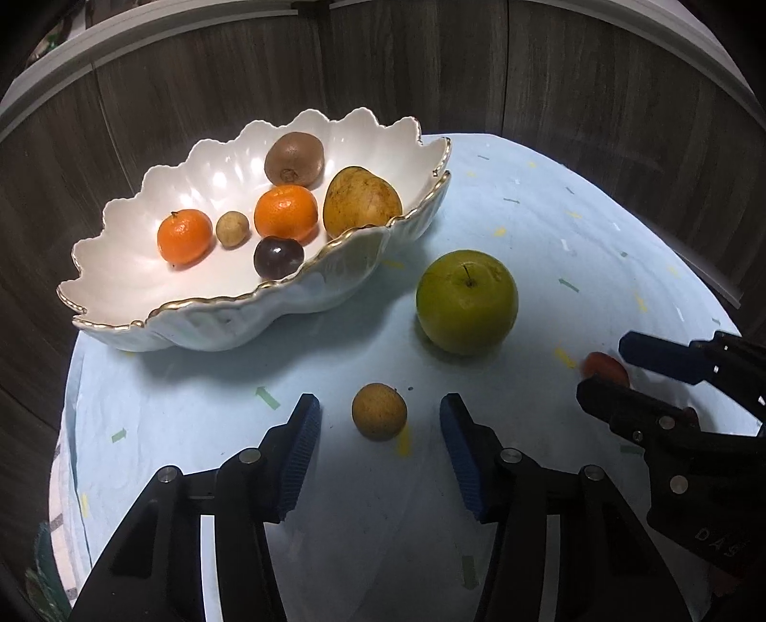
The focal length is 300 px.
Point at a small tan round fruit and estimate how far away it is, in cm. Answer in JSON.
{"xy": [378, 409], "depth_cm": 10.9}
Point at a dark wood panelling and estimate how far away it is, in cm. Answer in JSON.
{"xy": [389, 76], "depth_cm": 39.8}
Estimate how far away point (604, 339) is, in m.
0.137
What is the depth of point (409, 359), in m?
0.142
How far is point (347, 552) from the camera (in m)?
0.087
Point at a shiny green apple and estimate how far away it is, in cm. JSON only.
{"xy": [467, 299], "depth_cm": 11.3}
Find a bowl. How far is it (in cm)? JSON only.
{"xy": [137, 303], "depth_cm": 15.0}
